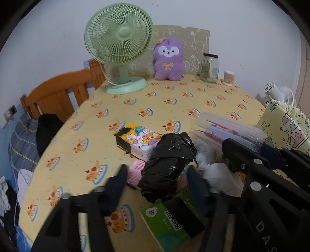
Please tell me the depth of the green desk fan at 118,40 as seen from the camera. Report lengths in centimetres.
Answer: 23.9 centimetres.
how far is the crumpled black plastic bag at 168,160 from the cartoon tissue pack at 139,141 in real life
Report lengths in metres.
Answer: 0.063 metres.
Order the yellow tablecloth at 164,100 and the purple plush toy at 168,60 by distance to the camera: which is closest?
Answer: The yellow tablecloth.
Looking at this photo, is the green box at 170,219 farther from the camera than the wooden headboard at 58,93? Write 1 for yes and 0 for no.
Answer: 0
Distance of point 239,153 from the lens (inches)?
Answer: 3.2 inches.
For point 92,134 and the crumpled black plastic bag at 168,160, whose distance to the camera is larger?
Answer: Point 92,134.
